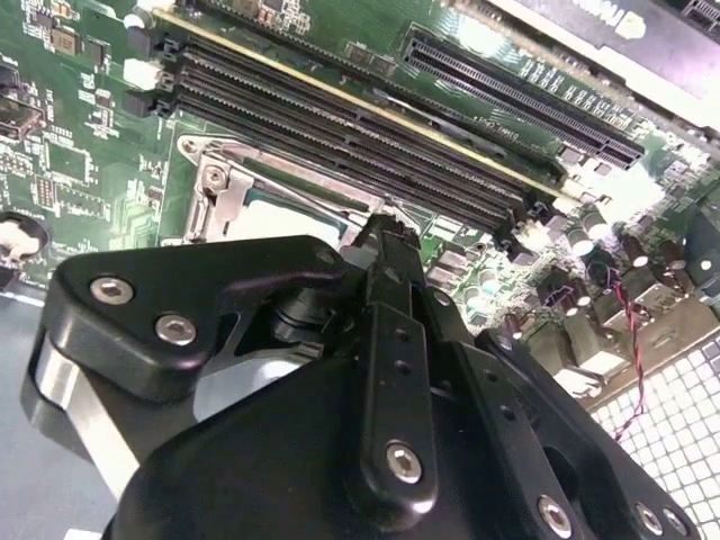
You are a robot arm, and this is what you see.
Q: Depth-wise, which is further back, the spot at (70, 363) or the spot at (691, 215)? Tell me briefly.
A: The spot at (691, 215) is the farther one.
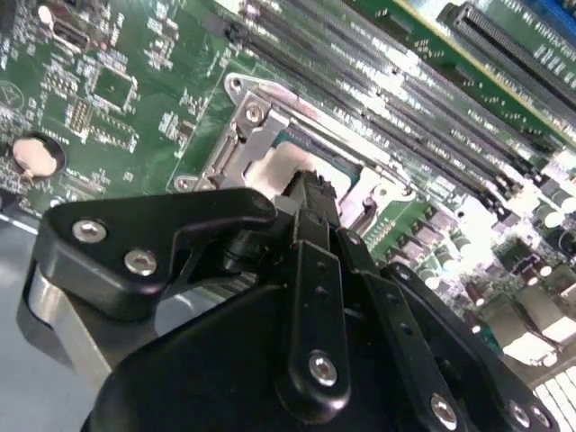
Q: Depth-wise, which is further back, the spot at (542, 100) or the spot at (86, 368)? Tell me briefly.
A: The spot at (542, 100) is the farther one.
